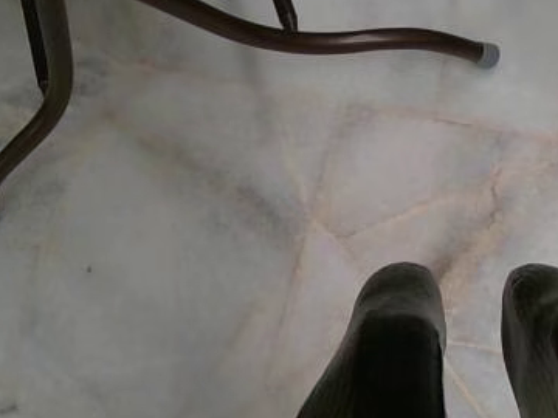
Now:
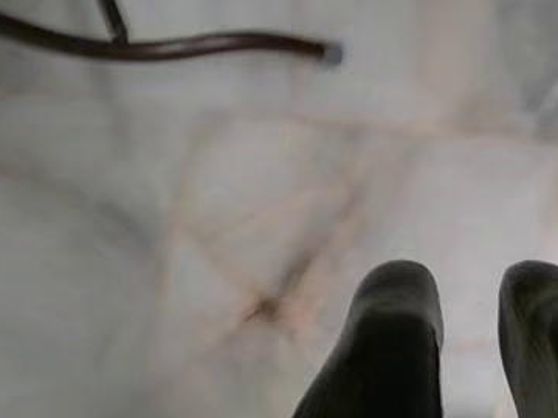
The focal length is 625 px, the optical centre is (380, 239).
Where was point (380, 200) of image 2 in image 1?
[526, 212]
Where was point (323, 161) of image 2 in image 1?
[469, 167]
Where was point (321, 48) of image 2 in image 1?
[475, 50]
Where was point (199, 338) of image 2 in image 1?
[332, 333]
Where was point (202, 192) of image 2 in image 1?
[343, 187]
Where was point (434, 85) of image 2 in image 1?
out of view
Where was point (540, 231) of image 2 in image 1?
out of view
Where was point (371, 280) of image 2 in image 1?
on the gripper
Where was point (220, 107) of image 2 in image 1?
[366, 102]
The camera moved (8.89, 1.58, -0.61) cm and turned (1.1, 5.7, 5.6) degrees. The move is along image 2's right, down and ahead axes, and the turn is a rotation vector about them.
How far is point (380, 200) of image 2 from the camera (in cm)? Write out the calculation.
Match in image 1: (526, 212)
Lens distortion: small
With the camera's turn undone = (526, 212) rotated by (-1.1, -5.7, -5.6) degrees = (459, 214)
Shift in x = 459 − 380 = 79 px
Pixels from centre = 459 − 380 = 79 px
Depth = (focal length × move right − pixels from centre × move ahead) / shift = (625 × 8.89 − 79 × (-0.61)) / 79 = (5556.25 − (-48.19)) / 79 = 5604.44 / 79 = 70.9 cm
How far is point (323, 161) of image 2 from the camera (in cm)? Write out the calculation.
Match in image 1: (469, 167)
Lens distortion: small
With the camera's turn undone = (469, 167) rotated by (-1.1, -5.7, -5.6) degrees = (399, 174)
Shift in x = 399 − 323 = 76 px
Pixels from centre = 399 − 380 = 19 px
Depth = (focal length × move right − pixels from centre × move ahead) / shift = (625 × 8.89 − 19 × (-0.61)) / 76 = (5556.25 − (-11.59)) / 76 = 5567.84 / 76 = 73.3 cm
